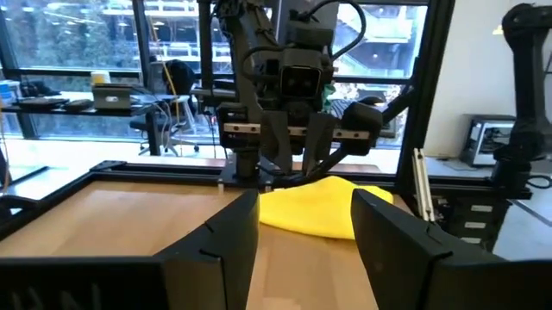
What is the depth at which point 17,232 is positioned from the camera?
46.7cm

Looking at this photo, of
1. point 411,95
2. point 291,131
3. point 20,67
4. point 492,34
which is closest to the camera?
point 291,131

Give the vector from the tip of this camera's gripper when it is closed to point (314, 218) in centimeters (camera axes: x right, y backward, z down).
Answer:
(5.4, -39.3, 9.0)

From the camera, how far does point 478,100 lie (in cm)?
250.7

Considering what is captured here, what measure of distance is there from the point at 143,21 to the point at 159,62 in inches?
18.58

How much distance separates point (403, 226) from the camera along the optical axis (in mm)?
74

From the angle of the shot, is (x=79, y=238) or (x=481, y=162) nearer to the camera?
(x=79, y=238)

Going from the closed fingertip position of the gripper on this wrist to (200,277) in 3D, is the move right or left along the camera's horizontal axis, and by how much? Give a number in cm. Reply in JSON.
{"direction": "left", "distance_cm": 2.5}

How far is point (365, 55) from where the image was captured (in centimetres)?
284.4

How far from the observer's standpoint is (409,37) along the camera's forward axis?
2.802 m

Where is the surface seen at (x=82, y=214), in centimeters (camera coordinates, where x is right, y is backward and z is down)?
(-37.1, -52.3, 10.8)

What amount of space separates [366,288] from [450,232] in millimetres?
389

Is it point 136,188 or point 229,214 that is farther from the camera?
point 136,188

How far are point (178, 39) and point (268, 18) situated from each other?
278.1 centimetres

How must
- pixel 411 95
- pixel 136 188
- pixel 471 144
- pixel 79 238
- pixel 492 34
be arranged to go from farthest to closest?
pixel 471 144 > pixel 492 34 > pixel 136 188 > pixel 411 95 > pixel 79 238

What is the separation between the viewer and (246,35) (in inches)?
21.09

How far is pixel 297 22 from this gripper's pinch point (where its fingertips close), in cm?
30.0

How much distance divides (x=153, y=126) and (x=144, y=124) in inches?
5.26

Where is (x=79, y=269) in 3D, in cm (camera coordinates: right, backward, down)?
(-2.5, -3.4, 1.4)

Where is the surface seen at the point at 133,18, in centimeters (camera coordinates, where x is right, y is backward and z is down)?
(-152.4, -290.0, -146.3)

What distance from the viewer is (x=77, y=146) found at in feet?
10.521

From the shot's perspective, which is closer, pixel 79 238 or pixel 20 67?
pixel 79 238

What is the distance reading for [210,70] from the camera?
108.9 cm

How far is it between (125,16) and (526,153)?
3469 millimetres

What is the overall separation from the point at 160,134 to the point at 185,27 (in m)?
1.272

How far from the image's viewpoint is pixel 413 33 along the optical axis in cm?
278.9

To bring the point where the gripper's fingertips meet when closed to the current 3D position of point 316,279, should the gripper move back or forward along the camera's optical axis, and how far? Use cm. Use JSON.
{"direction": "forward", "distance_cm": 28.1}
